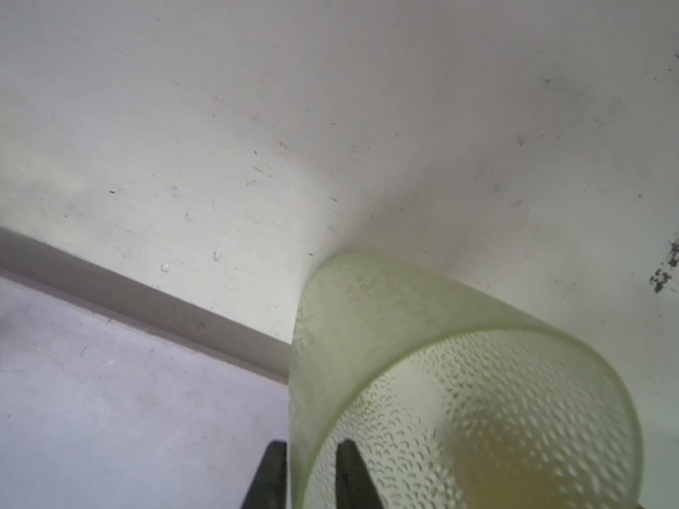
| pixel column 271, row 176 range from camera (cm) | 16.6 |
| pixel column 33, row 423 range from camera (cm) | 16.4 |
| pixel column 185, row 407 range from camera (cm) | 17.7 |
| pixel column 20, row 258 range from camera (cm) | 15.1 |
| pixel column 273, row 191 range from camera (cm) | 16.8 |
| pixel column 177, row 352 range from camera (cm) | 17.0 |
